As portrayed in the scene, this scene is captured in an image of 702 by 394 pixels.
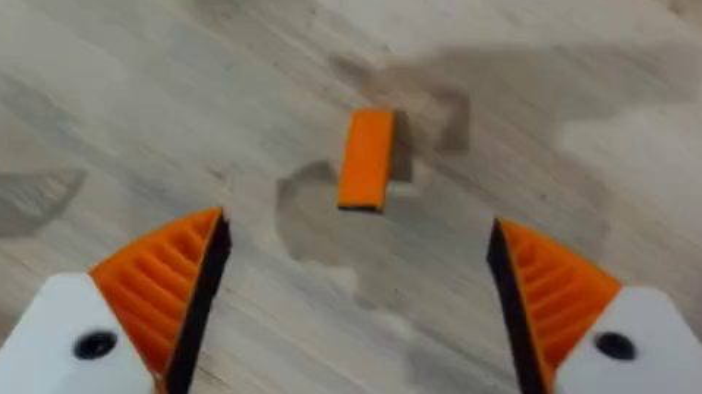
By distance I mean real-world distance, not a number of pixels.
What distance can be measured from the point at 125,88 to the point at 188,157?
0.056 meters

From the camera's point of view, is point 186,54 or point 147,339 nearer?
point 147,339

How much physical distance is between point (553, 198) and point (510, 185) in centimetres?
2.5

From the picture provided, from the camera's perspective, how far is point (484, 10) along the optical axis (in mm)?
298

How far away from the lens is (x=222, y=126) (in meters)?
0.325

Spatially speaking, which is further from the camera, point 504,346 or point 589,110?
point 504,346

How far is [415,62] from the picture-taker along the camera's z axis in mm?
307

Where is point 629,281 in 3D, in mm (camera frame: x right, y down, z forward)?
(163, 50, 315)

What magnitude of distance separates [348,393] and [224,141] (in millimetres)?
179

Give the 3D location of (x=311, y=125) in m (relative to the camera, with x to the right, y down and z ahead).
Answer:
(-0.024, -0.043, 0.319)

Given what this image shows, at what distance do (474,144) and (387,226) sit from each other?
0.070m

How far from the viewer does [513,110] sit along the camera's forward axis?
0.305 meters

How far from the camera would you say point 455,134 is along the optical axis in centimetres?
31.1

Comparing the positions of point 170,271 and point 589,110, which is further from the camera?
point 589,110

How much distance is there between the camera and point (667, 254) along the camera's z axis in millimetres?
310

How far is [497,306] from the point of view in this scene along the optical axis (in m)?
0.326

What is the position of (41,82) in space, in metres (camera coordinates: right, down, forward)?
(-0.193, -0.071, 0.332)

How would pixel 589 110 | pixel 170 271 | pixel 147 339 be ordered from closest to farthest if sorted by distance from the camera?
pixel 147 339, pixel 170 271, pixel 589 110

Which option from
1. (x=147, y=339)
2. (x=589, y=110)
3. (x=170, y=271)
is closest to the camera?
(x=147, y=339)

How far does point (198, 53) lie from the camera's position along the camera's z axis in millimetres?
319

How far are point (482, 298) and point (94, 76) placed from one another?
273 millimetres

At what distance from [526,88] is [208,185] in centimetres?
19.6

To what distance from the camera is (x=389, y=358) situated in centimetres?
33.9
